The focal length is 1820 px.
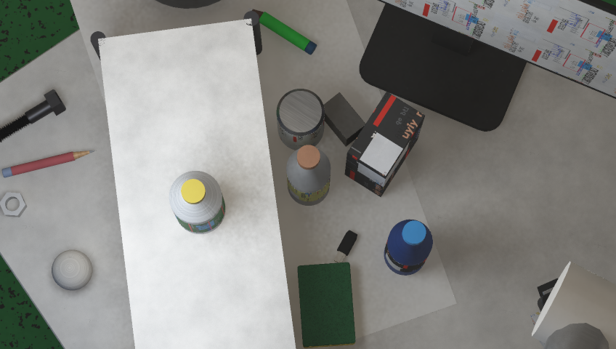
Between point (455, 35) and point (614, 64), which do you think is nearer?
point (614, 64)

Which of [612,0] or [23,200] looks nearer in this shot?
[23,200]

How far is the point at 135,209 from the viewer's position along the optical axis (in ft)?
7.894

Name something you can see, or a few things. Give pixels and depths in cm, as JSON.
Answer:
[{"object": "ball", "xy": [72, 270], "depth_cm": 250.9}, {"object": "plug", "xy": [346, 246], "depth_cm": 255.6}]

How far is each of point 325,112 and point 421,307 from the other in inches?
12.06

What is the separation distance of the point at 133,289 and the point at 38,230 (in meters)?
0.251

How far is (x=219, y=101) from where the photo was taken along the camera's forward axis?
243.0cm

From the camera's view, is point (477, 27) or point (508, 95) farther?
point (508, 95)

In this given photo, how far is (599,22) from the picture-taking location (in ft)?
7.090

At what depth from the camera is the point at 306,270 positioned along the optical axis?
253.1 cm

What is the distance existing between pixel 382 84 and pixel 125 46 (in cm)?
38.7

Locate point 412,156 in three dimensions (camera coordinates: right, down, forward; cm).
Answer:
(14.9, -2.5, 259.2)

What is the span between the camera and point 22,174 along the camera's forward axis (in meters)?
2.588

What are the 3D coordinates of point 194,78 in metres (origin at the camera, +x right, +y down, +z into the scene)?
(-0.152, -0.129, 2.436)

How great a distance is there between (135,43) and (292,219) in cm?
34.5

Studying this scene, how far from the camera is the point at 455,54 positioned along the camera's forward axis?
2606 millimetres

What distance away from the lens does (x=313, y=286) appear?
8.293 feet

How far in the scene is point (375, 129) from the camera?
241.7 centimetres
